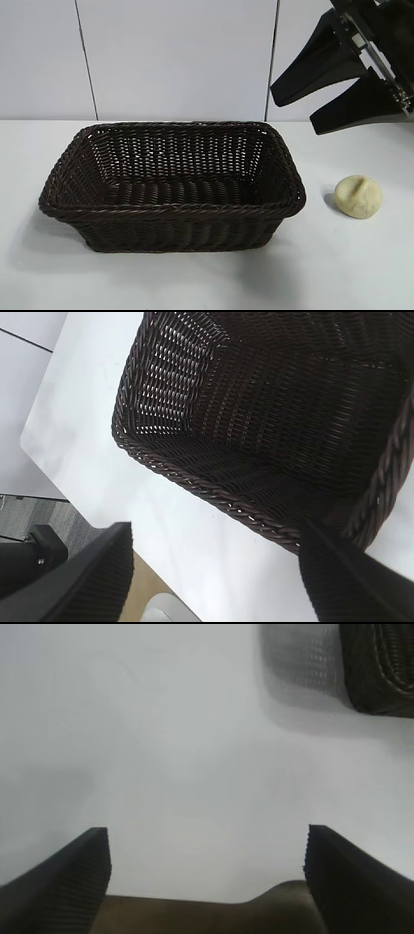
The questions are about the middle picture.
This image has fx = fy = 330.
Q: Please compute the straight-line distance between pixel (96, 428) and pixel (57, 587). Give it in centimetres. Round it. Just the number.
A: 54
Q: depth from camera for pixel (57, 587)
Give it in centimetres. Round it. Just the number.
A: 8
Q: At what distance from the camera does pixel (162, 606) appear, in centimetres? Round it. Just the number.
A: 41
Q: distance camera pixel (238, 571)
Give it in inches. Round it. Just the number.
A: 14
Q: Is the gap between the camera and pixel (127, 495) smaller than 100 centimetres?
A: yes
